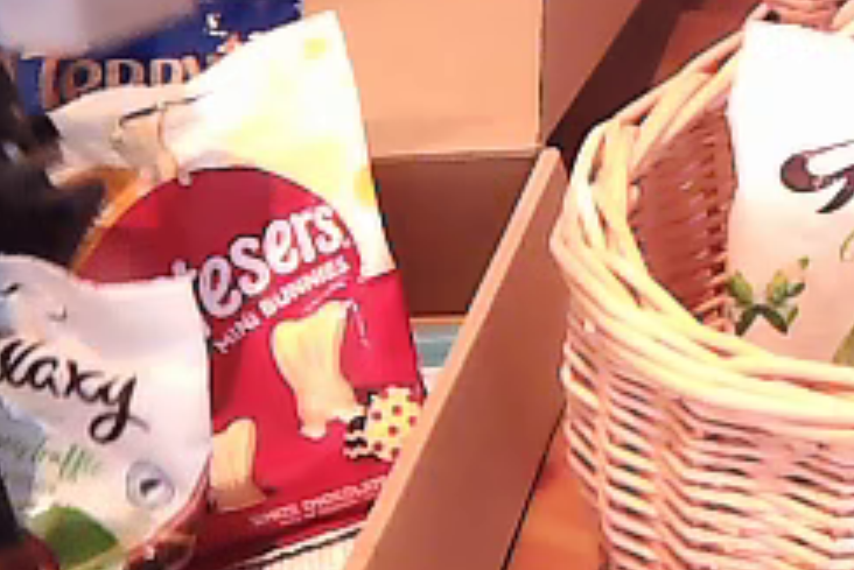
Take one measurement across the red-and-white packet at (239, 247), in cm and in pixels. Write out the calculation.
True size ≈ 13.8 cm
Opposite edges: (185, 82), (333, 530)
Size in the image = √((333 - 185)² + (530 - 82)²) = 472 px
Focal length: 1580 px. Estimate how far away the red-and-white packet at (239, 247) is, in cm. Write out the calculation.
Depth = focal length × true size / size in the image = 1580 × 13.8 / 472 = 46.2 cm
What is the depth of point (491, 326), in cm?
43.7
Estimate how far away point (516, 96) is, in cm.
52.4
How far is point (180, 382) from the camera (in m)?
0.415
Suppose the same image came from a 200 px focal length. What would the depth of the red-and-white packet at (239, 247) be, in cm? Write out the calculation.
Depth = focal length × true size / size in the image = 200 × 13.8 / 472 = 5.8 cm
